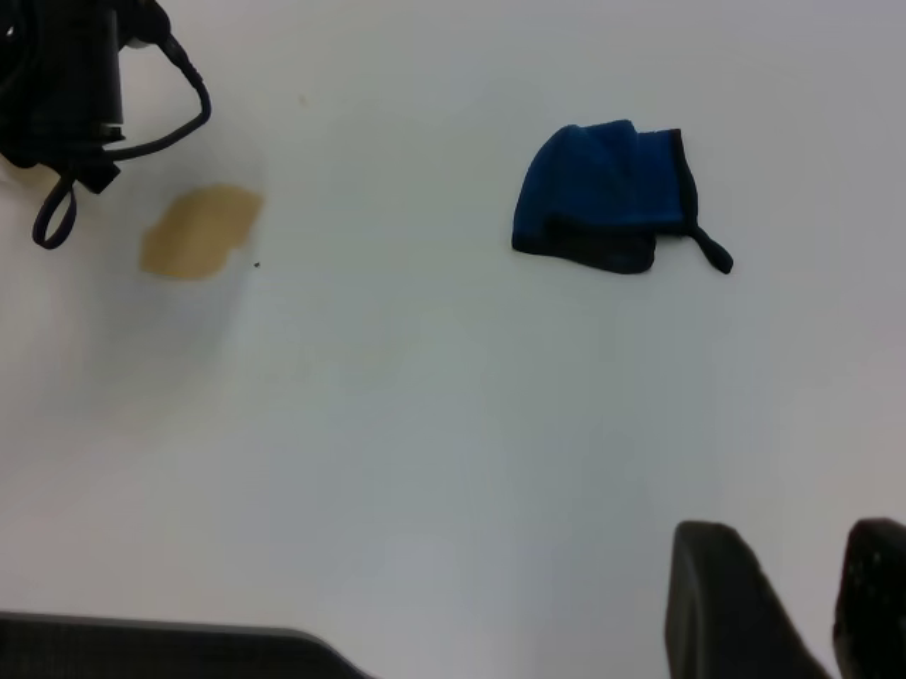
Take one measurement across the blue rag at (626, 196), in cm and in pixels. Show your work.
Physical size ~ 12.6 cm
Opposite edges: (519, 198), (696, 196)
Size in pixels = sqrt((696 - 519)**2 + (198 - 196)**2) = 177 px
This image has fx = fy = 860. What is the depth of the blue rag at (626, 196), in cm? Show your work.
Distance = focal length * physical size / size in pixels = 860 * 12.6 / 177 = 61.2 cm
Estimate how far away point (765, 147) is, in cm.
64.8
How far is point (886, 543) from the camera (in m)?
0.117
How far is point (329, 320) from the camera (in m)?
0.579
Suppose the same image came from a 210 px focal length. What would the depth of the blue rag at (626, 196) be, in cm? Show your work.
Distance = focal length * physical size / size in pixels = 210 * 12.6 / 177 = 14.9 cm
